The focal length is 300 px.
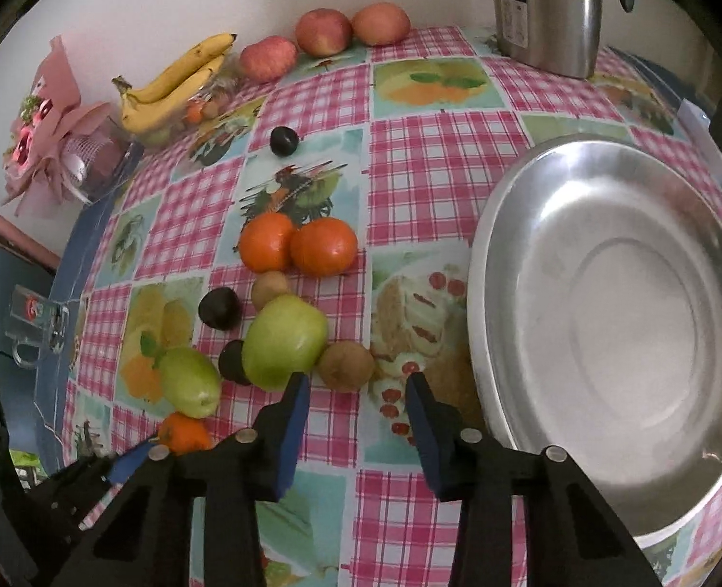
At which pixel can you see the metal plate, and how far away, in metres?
(500,243), 0.128 metres

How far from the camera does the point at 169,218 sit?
0.257 m

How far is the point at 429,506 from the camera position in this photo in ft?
0.375

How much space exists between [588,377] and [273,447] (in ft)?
0.485

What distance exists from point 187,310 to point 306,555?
0.629 feet

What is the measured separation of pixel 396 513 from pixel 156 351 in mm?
212

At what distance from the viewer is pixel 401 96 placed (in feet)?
0.725

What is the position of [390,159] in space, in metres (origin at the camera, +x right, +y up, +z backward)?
(0.021, 0.097, -0.196)

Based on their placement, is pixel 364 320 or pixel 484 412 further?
pixel 364 320

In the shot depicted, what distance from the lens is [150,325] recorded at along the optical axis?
0.687 feet

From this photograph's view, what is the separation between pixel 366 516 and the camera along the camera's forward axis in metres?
0.119

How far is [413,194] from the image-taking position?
0.180 meters

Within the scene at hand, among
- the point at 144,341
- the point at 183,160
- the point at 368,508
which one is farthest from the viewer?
the point at 183,160

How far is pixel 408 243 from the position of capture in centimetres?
16.9

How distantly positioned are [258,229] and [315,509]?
16.2cm

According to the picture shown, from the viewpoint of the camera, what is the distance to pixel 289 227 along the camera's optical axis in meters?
0.167

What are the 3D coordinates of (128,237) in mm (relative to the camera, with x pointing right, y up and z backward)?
(-290, 74, -280)

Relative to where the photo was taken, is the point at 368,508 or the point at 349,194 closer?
the point at 368,508
